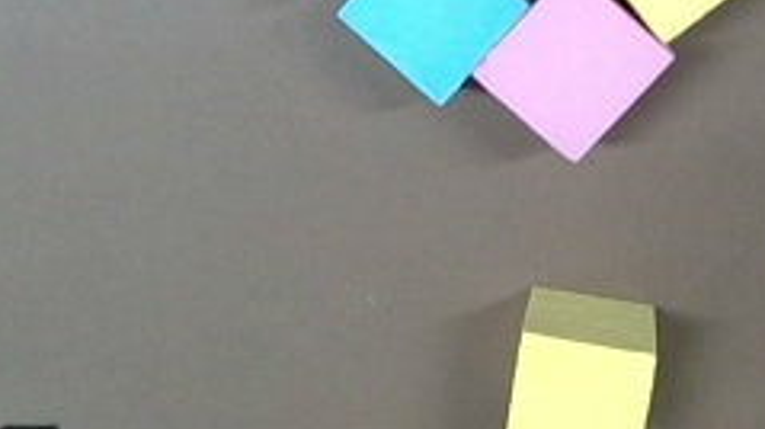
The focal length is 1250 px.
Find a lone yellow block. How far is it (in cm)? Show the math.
Location: (580, 379)
Edge pixels: (512, 373), (651, 394)
Size in pixels = √((651 − 512)² + (394 − 373)²) = 141 px
Real size ≈ 6.1 cm
Depth = focal length × real size ÷ size in pixels = 1250 × 6.1 ÷ 141 = 54.1 cm
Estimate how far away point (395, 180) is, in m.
0.602
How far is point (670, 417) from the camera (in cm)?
60.8
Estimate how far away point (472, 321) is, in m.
0.608
